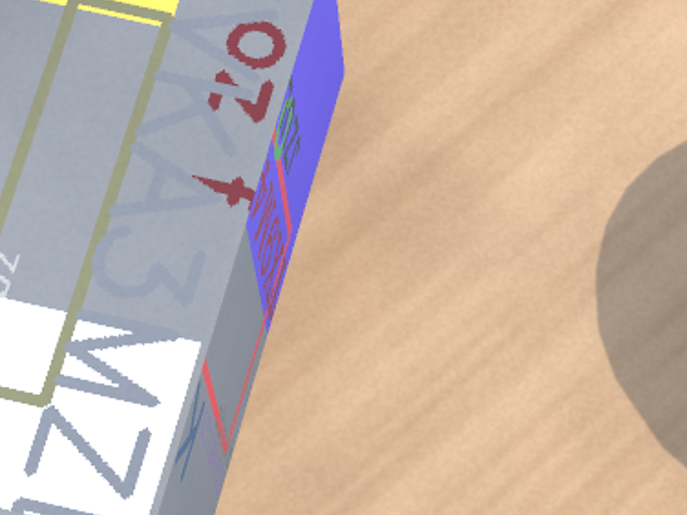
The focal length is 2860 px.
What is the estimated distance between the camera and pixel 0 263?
1.206 feet

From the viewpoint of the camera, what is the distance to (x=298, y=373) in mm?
402

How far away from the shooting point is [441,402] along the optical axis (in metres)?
0.400

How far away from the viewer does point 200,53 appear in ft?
1.242

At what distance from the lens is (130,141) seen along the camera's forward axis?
37.4 cm

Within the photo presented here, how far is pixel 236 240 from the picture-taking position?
0.368 meters
